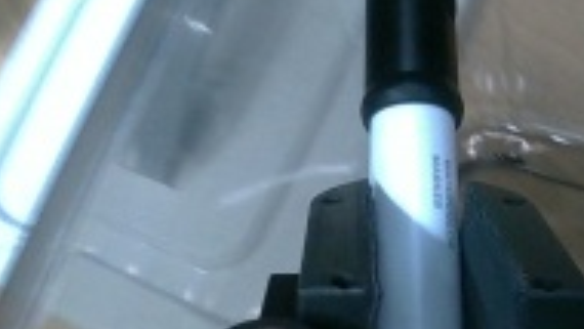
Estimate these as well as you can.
Operator: The spot at pixel (192,149) to the spot at pixel (560,204), how far? (Unit: millimetres)
Robot: 132 mm
Operator: Is the spot at pixel (164,244) nearer to the camera than the spot at pixel (560,204), or the other way round?
Robot: The spot at pixel (560,204)
Operator: Work out how far the spot at pixel (164,244) is from the spot at pixel (158,309). (Unit: millimetres)
Robot: 23 mm
Operator: Give me the depth of the spot at pixel (38,63). (Unit: millimetres)
Robot: 292 mm
Operator: Along the viewing direction, how far away is the spot at pixel (318,63)? (Unit: millimetres)
Robot: 249 mm
Operator: Tell me the distance from the camera to the spot at pixel (158,309). (Unit: millimetres)
Robot: 238 mm
Operator: Please give distance of the spot at pixel (50,293) from the spot at pixel (318,63). (Unit: millimetres)
Robot: 131 mm
